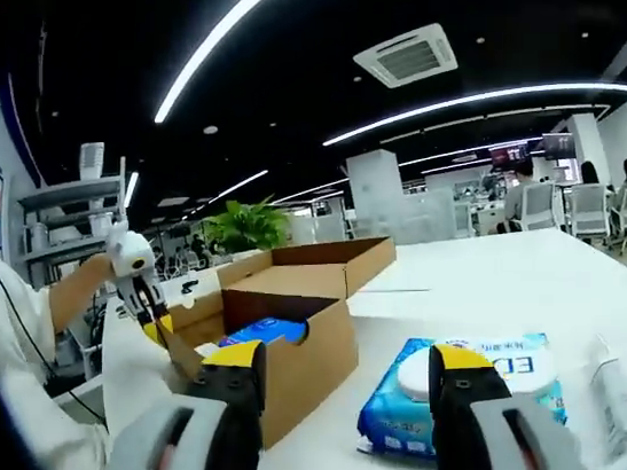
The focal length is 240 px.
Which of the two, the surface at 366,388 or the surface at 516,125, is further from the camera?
surface at 516,125
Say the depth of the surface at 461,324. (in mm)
273
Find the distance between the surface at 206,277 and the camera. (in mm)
749
